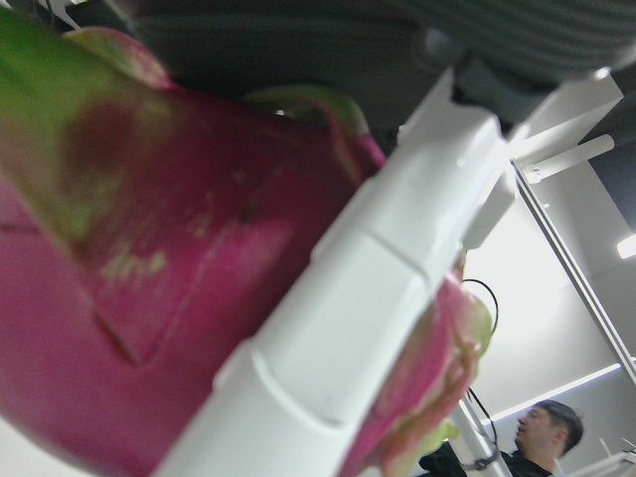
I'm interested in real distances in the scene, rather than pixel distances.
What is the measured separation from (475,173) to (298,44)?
3.9 cm

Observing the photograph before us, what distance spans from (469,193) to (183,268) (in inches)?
1.82

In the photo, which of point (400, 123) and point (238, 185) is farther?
point (400, 123)

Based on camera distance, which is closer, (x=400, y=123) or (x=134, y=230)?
(x=134, y=230)

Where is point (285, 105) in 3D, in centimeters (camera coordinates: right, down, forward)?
(-0.7, -2.7, 9.3)

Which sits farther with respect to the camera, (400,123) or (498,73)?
(400,123)

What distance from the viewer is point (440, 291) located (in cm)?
8.8

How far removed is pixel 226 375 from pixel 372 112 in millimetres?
65

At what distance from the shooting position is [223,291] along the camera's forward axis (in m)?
0.074

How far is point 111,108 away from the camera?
0.270 feet

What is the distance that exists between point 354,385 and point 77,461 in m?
0.062

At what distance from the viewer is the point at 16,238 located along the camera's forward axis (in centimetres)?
8.0

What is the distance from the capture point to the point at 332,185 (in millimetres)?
84

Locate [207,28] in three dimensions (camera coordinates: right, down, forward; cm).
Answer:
(-2.0, -3.6, 8.0)

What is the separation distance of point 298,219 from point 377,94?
0.111 ft

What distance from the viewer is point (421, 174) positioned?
67 mm

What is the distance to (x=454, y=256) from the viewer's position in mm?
69

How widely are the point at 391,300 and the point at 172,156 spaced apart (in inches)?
1.85

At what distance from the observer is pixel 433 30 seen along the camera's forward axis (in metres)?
0.070

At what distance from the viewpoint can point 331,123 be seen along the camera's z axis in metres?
0.089

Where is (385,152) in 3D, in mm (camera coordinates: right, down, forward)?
(15, -20, 107)
